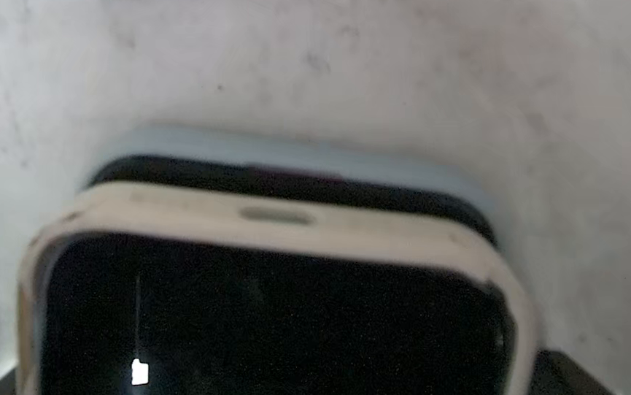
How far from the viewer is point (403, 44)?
0.083 metres

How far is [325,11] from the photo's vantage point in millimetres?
81

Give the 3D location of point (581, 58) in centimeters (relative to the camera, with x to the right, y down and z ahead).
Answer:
(4.5, -2.2, 8.3)

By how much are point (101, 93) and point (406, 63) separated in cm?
5.5

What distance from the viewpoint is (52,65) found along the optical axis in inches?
3.27

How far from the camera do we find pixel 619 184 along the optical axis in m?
0.091

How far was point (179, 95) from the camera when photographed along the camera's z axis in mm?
86

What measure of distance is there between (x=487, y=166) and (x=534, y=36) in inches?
0.88

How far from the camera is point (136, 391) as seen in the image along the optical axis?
0.083 m

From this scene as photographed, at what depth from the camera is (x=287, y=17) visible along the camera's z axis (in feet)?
0.265

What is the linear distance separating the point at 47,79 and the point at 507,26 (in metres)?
0.081

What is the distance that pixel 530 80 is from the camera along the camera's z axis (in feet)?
0.278

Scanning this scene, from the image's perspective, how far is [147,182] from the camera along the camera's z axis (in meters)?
0.087

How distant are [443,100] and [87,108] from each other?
0.064 m

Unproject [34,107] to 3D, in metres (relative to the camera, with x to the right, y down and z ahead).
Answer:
(-0.052, -0.016, 0.086)

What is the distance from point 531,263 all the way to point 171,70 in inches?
2.92

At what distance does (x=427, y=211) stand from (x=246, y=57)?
41 mm

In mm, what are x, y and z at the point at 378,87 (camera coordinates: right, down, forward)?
(11, -18, 86)
